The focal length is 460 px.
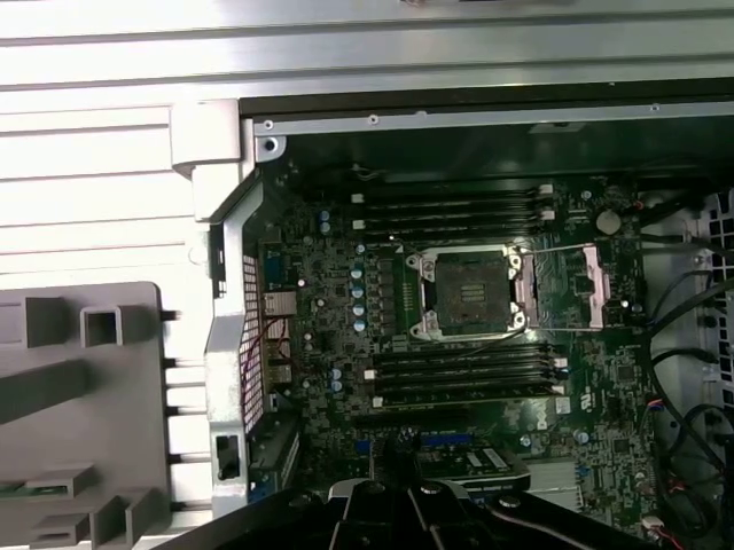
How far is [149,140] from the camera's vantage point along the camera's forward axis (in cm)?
38.1

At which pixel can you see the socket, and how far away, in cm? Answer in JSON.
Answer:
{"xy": [470, 293], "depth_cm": 36.2}

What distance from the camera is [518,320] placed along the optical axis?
35.8 centimetres

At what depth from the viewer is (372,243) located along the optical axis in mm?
363

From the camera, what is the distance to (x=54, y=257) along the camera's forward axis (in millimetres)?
378

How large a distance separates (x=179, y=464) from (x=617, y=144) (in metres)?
0.401

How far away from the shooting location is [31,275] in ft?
1.237

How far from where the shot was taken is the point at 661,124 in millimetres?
230

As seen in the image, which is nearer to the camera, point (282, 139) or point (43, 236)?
point (282, 139)

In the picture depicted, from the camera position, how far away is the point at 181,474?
374 millimetres

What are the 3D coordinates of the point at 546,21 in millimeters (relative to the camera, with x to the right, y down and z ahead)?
(155, -224, 386)

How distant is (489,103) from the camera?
0.711 feet

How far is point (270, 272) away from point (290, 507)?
0.849 ft

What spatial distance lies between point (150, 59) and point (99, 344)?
241mm

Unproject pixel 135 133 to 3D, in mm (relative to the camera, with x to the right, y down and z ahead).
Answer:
(-194, -125, 381)

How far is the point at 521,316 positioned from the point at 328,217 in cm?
17.1

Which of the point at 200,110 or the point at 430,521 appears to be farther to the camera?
the point at 200,110

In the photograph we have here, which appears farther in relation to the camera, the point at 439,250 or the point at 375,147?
the point at 439,250
